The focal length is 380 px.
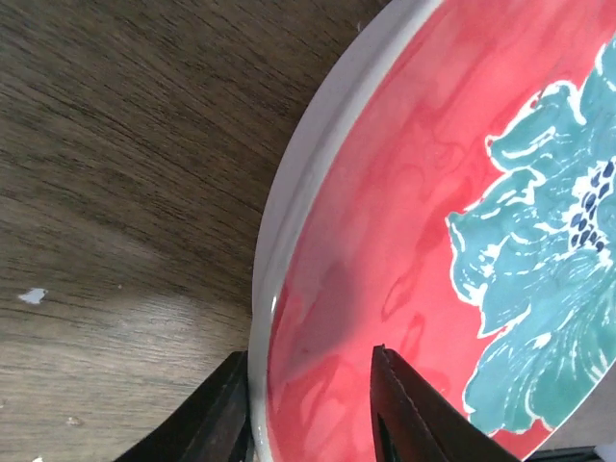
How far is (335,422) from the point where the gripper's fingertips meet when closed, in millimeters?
31

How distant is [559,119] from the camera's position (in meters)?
0.11

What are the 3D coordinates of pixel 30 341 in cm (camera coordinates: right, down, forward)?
(-6.8, 2.6, 9.0)

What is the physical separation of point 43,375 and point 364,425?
0.315ft

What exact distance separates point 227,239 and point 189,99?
1.49 inches

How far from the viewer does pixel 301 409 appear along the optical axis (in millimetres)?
103

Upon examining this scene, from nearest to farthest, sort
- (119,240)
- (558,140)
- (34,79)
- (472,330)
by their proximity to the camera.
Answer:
(34,79), (119,240), (558,140), (472,330)

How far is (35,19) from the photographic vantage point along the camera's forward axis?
6.7 cm

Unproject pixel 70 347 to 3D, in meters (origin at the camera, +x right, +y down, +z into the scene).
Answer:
(-0.062, 0.029, 0.096)

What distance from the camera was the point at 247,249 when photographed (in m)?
0.11

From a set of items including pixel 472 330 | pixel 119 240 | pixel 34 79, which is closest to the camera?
pixel 34 79

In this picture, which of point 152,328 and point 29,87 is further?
point 152,328

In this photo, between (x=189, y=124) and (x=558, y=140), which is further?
(x=558, y=140)

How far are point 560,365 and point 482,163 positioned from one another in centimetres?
13.0

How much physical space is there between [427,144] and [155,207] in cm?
6.9

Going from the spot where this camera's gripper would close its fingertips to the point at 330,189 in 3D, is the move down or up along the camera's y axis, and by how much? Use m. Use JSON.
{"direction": "up", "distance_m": 0.045}

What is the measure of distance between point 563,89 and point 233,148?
96 mm

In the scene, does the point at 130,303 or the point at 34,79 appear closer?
the point at 34,79

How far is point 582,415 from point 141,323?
502 millimetres

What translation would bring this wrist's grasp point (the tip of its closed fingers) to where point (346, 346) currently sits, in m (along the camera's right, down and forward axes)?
(0.009, -0.003, 0.013)

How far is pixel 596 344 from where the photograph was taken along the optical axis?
0.18 m

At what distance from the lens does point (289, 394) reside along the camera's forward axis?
98 mm

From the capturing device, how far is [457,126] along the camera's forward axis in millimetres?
96

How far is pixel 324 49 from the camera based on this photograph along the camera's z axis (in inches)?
3.76

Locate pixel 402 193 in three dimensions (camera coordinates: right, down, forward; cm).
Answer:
(2.4, -1.0, 9.8)

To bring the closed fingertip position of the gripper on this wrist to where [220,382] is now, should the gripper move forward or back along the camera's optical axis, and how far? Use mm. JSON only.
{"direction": "back", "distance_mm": 23}

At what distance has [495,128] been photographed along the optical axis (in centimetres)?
10.3
